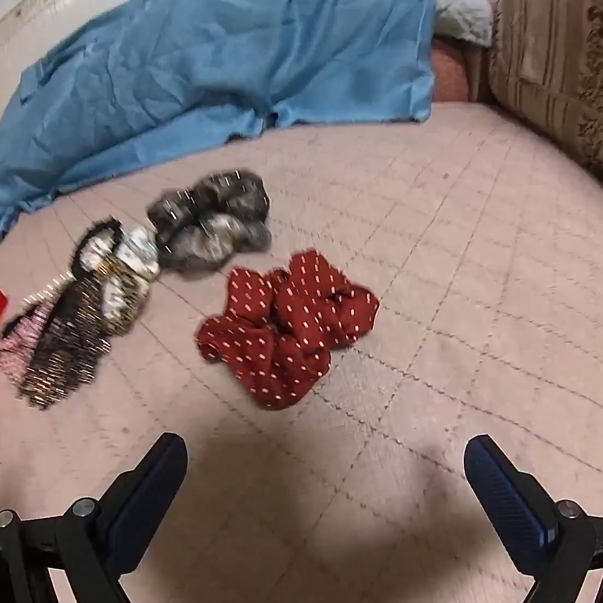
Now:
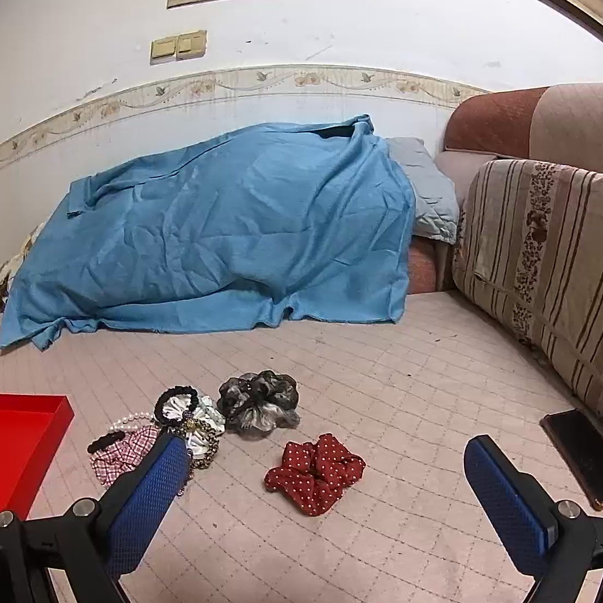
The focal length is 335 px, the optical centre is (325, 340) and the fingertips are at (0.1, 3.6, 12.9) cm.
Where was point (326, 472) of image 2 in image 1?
[295, 320]
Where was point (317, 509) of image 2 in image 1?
[283, 396]
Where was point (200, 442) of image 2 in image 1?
[116, 293]
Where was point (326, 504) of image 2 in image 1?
[298, 385]
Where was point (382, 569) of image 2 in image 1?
[407, 527]
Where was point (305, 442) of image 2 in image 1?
[271, 269]
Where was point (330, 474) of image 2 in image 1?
[305, 324]
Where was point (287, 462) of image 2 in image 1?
[230, 305]
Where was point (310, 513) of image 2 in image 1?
[268, 403]
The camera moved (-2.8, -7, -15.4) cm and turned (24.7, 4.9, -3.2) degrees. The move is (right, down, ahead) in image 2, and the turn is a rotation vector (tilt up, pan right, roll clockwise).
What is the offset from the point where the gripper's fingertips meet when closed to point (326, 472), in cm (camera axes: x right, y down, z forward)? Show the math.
Match in image 1: (295, 320)
Lens distortion: small
With the camera's turn undone = (295, 320) rotated by (-24.7, -4.9, 3.2) degrees = (259, 468)
Parallax in x = 259 - 326 = -67 px
Pixels from centre = 259 - 325 = -66 px
Depth = (focal length × move right - pixels from centre × move ahead) / parallax = (335 × (-2.8) - (-66) × (-15.4)) / (-67) = (-938 - 1016.4) / (-67) = -1954.4 / (-67) = 29.2 cm
Right of the camera ≈ 0.0 cm
Down from the camera ≈ 12.3 cm
From the fingertips = (right, down, depth) - fingertips = (0.0, 12.3, 29.2) - (0.1, 3.6, 12.9) = (-0.1, 8.7, 16.3) cm
Between the fingers? no
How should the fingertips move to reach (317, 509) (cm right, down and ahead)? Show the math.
Match in image 1: (283, 396)
Lens distortion: large, but it has little effect on this depth
With the camera's turn undone = (283, 396) rotated by (-24.7, -4.9, 3.2) degrees = (234, 566)
Parallax in x = 234 - 317 = -83 px
Pixels from centre = 234 - 325 = -91 px
Depth = (focal length × move right - pixels from centre × move ahead) / parallax = (335 × (-2.8) - (-91) × (-15.4)) / (-83) = (-938 - 1401.4) / (-83) = -2339.4 / (-83) = 28.2 cm
Right of the camera ≈ -0.8 cm
Down from the camera ≈ 15.7 cm
From the fingertips = (right, down, depth) - fingertips = (-0.8, 15.7, 28.2) - (0.1, 3.6, 12.9) = (-0.9, 12.1, 15.3) cm
Between the fingers? no
